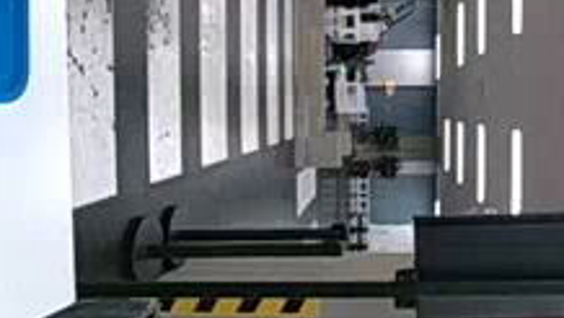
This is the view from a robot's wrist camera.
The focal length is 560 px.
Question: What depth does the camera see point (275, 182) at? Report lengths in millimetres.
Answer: 5010

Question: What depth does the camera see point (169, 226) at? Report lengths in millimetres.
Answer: 2677

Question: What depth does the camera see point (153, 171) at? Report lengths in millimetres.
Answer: 2575

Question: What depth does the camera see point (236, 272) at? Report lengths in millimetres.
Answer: 2513

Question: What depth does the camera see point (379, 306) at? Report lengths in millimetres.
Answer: 2260

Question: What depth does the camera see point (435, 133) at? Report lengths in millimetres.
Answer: 8716

